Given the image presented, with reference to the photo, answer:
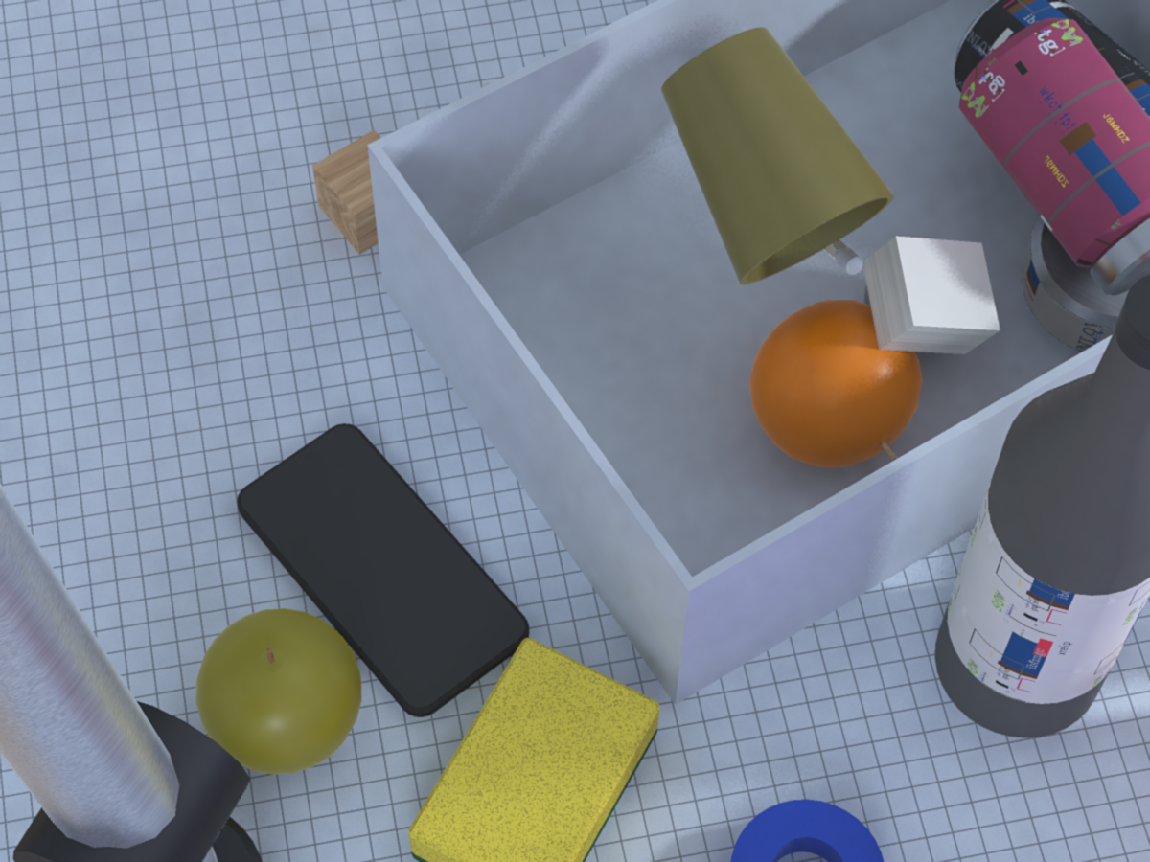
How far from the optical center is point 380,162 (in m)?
1.073

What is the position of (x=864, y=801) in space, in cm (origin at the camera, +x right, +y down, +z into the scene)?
(12.7, 16.3, 105.7)

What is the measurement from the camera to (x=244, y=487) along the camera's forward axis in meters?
1.120

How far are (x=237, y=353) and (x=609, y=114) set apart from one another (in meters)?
0.214

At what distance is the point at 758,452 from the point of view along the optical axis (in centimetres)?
113.7

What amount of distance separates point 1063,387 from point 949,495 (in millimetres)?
158

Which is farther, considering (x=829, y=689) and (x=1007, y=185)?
(x=1007, y=185)

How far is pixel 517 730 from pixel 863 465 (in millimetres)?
218

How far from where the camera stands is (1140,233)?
1.041 m

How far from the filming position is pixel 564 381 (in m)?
1.155

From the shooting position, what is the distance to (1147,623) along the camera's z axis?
1100 mm

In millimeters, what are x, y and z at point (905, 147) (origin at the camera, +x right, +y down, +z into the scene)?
(168, -144, 1223)

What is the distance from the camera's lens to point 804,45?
4.002 ft

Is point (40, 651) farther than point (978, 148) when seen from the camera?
No

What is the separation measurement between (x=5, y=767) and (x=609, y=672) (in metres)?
0.271

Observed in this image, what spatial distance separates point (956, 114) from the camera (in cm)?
123.4
